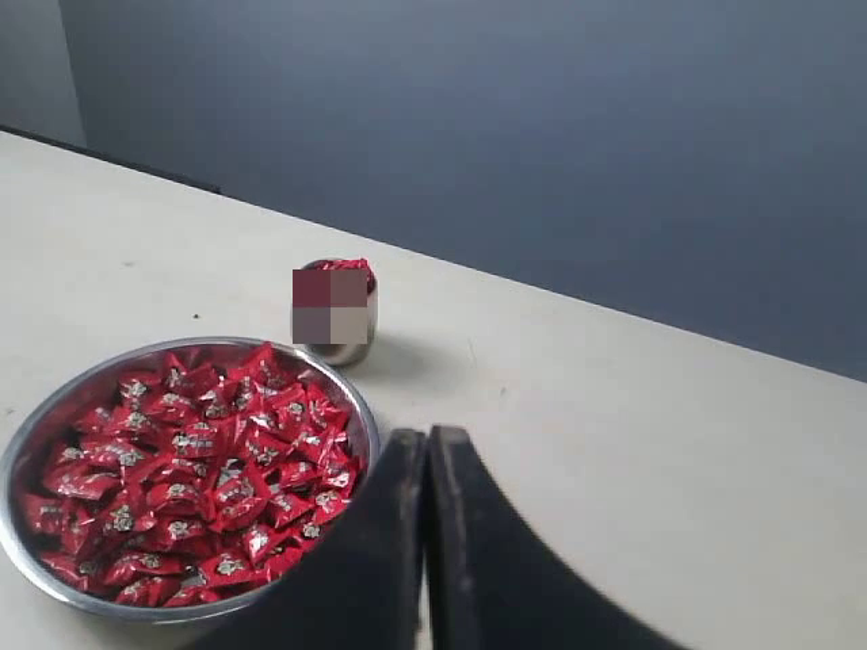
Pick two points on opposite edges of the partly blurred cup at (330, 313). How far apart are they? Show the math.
Real span ≈ 6.8 cm
Edge pixels: (293, 313), (375, 313)
Apparent span = 375 - 293 = 82 px
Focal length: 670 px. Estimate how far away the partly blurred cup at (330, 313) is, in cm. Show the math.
Depth = focal length * real span / apparent span = 670 * 6.8 / 82 = 55.6 cm
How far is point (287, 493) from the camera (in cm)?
45.2
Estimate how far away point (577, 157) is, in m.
0.929
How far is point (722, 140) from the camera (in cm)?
85.4
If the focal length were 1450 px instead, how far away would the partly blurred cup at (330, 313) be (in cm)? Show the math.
Depth = focal length * real span / apparent span = 1450 * 6.8 / 82 = 120.2 cm
